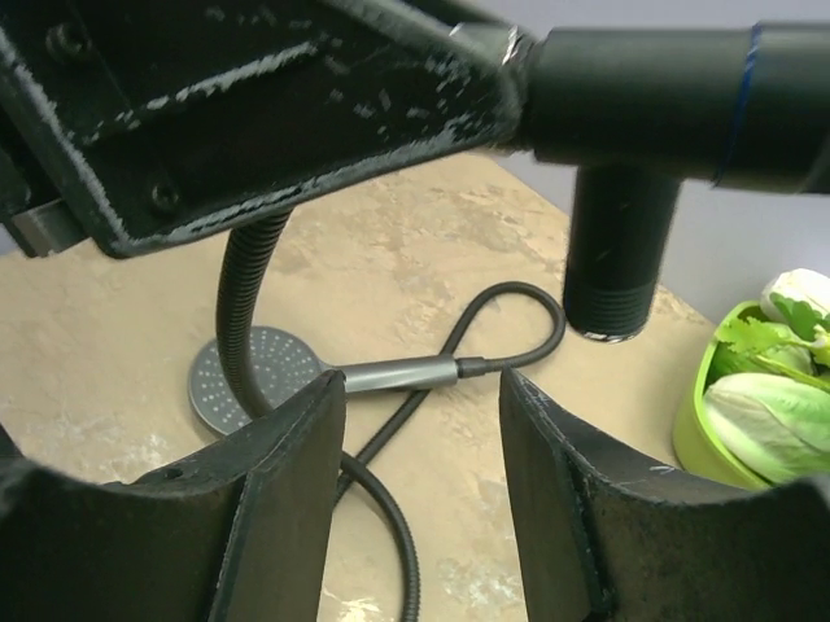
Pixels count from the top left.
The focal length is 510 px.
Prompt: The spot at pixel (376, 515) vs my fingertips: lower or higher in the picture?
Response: In the picture, the spot at pixel (376, 515) appears lower than the fingertips.

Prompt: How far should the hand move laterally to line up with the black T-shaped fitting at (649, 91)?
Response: The left/right gap between the gripper fingers and the black T-shaped fitting at (649, 91) measures 4 cm right.

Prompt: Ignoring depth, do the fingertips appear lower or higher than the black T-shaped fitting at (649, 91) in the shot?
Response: In the shot, the fingertips appear lower than the black T-shaped fitting at (649, 91).

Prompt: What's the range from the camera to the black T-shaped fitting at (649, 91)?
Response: The z-distance from the camera to the black T-shaped fitting at (649, 91) is 8 cm.

